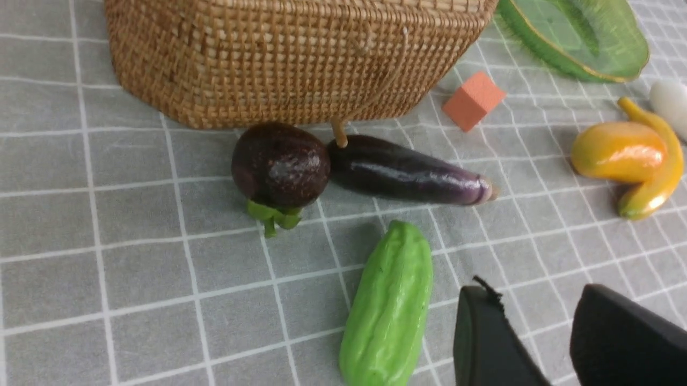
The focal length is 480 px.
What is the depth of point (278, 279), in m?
0.32
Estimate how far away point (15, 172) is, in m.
0.28
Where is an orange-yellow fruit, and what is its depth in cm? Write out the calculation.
Position in the image: (619, 151)
Edge pixels: (619, 121), (619, 182)
Apparent span = 182 - 121 = 61 px
Real span ≈ 5.9 cm
Distance from the camera = focal length * real span / apparent span = 480 * 5.9 / 61 = 46.4 cm
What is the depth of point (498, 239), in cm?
41.9
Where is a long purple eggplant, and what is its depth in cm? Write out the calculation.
Position in the image: (380, 169)
Edge pixels: (405, 200), (417, 151)
Apparent span = sqrt((417 - 405)^2 + (200 - 151)^2) = 50 px
Real span ≈ 3.7 cm
Distance from the camera = focal length * real span / apparent span = 480 * 3.7 / 50 = 35.5 cm
